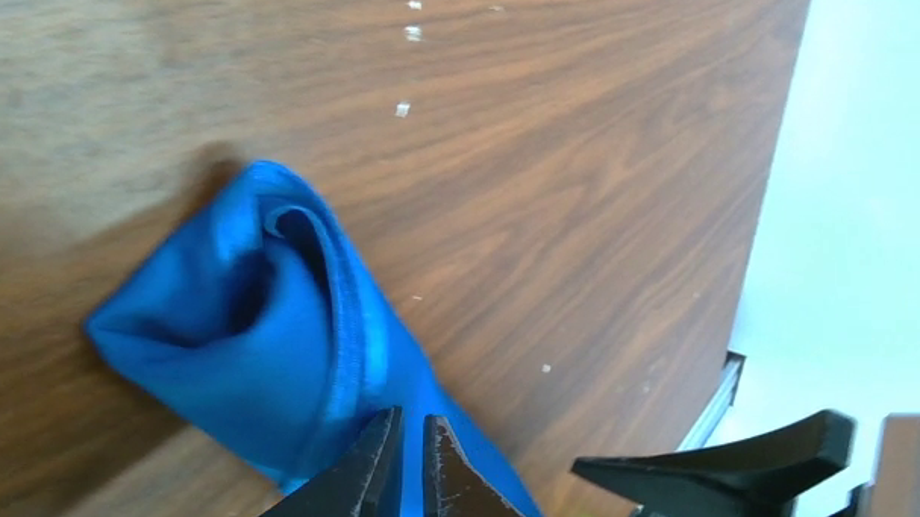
| hand lateral shift for the blue cloth @ [255, 323] | Left by 1.3 inches |
